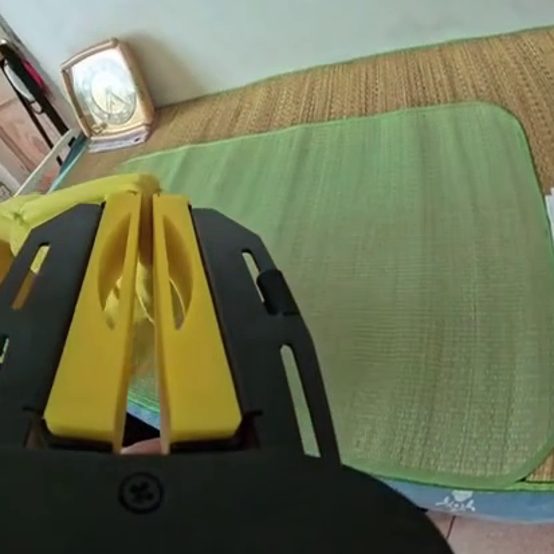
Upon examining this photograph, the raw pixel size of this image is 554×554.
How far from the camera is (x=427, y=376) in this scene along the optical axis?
0.454m

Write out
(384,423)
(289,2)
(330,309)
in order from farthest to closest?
(289,2), (330,309), (384,423)

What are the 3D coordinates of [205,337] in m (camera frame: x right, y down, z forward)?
(-0.014, 0.013, 0.078)

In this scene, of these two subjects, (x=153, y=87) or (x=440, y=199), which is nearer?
(x=440, y=199)

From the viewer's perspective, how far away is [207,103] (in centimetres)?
103.3

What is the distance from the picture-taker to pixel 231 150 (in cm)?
85.2

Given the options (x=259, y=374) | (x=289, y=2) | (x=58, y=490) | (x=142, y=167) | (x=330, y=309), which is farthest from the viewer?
(x=142, y=167)

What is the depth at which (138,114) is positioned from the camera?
3.422ft

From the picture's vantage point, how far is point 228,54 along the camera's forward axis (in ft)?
3.048

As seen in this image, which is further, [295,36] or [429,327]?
[295,36]

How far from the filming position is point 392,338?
49.6cm

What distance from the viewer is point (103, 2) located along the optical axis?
2.665 feet

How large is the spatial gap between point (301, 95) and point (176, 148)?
0.362m

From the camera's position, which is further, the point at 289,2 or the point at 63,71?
the point at 63,71

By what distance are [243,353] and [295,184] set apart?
667 mm

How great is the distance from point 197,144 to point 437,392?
30.81 inches

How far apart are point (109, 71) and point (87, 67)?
9.6cm

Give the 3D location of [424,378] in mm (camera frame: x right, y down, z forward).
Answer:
(182, 123, 453)

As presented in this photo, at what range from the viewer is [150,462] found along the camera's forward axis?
0.052m

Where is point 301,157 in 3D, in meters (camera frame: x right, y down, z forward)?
(0.056, -0.237, 0.755)

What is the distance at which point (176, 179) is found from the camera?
866 millimetres

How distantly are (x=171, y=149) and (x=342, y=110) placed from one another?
0.470m
